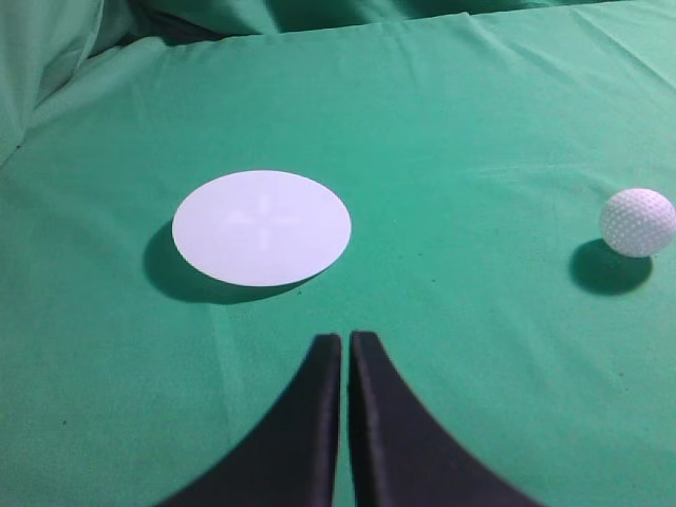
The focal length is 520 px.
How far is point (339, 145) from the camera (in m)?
0.443
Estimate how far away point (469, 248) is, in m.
0.330
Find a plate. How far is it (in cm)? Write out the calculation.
Position in the image: (262, 227)
Edges: (172, 228), (351, 228)
Span in pixels = 351 - 172 = 179 px
Actual span ≈ 11.8 cm
Distance from the camera = focal length · actual span / span in pixels = 520 · 11.8 / 179 = 34.3 cm
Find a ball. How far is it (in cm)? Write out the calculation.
Position in the image: (637, 222)
Edges: (637, 188), (637, 257)
Span in pixels = 257 - 188 = 69 px
Actual span ≈ 3.9 cm
Distance from the camera = focal length · actual span / span in pixels = 520 · 3.9 / 69 = 29.4 cm
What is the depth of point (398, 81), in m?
0.534
